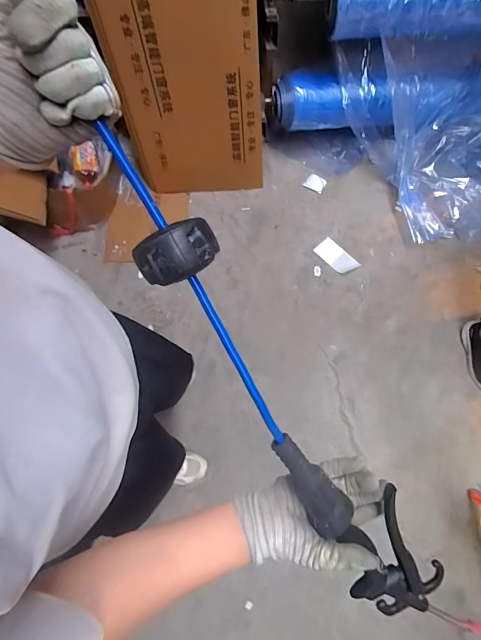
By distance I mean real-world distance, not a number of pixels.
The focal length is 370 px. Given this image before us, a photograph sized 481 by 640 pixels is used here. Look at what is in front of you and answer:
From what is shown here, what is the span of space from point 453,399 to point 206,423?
3.062ft

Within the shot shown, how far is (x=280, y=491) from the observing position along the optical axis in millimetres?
394

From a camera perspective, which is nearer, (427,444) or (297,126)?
(427,444)

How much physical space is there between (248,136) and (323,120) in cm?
37.7

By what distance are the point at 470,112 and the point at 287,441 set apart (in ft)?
6.486

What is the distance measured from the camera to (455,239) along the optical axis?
5.204 feet

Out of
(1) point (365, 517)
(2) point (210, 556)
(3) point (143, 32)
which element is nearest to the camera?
(2) point (210, 556)

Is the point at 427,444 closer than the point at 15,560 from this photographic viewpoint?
No

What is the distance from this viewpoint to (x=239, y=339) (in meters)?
1.466

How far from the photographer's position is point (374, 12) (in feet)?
3.863

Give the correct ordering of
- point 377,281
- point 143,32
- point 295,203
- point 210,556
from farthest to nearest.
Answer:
point 295,203 > point 377,281 > point 143,32 > point 210,556

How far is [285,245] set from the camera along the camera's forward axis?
1624mm

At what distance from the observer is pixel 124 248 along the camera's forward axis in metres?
1.657

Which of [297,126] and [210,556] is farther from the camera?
[297,126]

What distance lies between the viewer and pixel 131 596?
334 millimetres

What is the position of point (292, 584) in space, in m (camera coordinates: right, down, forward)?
(0.177, 0.838, 1.213)

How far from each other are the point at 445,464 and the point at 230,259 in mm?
1114

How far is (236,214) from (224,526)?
1.476 meters

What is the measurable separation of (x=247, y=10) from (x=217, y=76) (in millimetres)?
221

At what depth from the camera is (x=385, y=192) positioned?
1.691 metres

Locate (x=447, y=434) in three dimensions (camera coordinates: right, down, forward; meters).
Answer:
(0.743, 0.405, 1.258)

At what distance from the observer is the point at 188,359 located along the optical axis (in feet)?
3.138

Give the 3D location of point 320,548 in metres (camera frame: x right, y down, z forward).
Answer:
(0.079, 0.217, 0.359)
